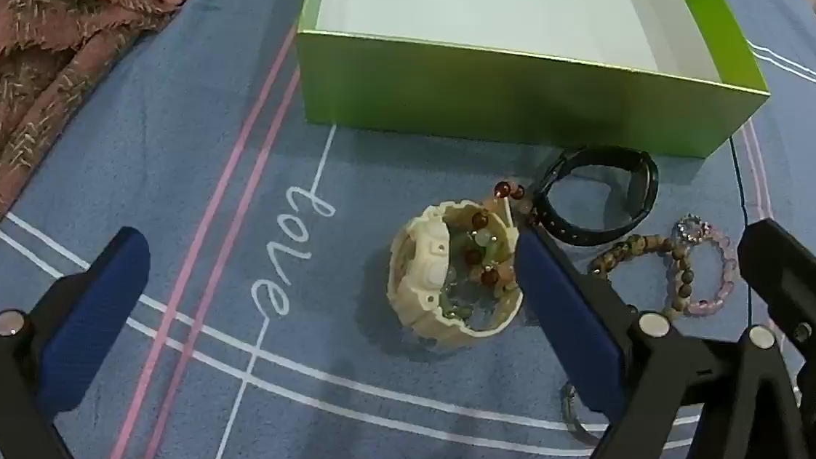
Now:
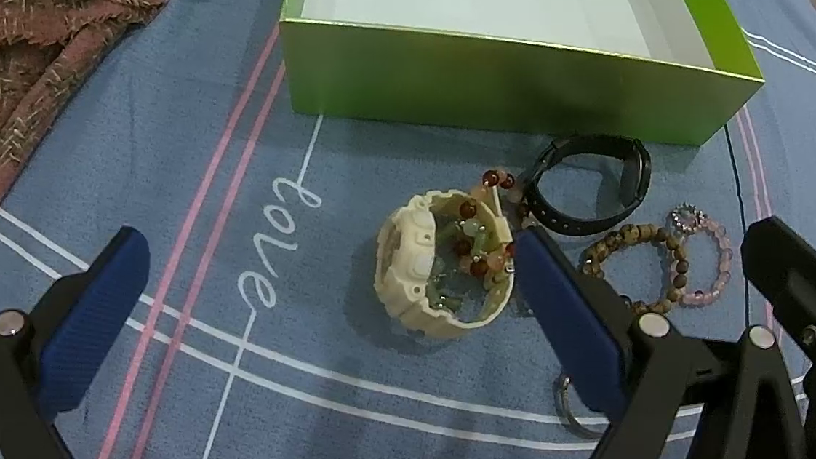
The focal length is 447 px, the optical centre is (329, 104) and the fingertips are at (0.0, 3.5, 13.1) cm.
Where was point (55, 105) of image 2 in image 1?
[66, 110]
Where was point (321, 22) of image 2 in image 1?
[335, 34]
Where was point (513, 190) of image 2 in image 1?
[524, 201]
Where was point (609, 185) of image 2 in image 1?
[617, 197]
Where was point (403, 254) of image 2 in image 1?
[417, 264]
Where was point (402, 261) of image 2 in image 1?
[416, 271]
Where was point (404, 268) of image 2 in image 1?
[418, 277]
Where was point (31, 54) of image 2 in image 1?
[43, 60]
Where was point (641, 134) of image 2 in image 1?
[648, 146]
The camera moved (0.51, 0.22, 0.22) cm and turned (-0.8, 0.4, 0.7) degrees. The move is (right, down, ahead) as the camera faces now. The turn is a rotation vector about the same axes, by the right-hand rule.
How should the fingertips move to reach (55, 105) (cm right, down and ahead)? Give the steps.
Match in image 1: (66, 110)
Lens distortion: too large to triangulate
Depth ≈ 23.8 cm
Right of the camera ≈ -16.9 cm
Down from the camera ≈ 0.1 cm
Offset = (right, down, depth) − fingertips = (-16.9, 0.1, 23.8) − (0.0, 3.5, 13.1) = (-16.9, -3.4, 10.7) cm
Is that point where the fingertips would close? no
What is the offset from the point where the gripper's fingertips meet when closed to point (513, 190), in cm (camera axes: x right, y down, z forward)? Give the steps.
Match in image 1: (524, 201)
Lens distortion: too large to triangulate
Depth ≈ 21.3 cm
Right of the camera ≈ 9.5 cm
Down from the camera ≈ 4.5 cm
Offset = (right, down, depth) − fingertips = (9.5, 4.5, 21.3) − (0.0, 3.5, 13.1) = (9.5, 1.0, 8.2) cm
Is that point where the fingertips would close? no
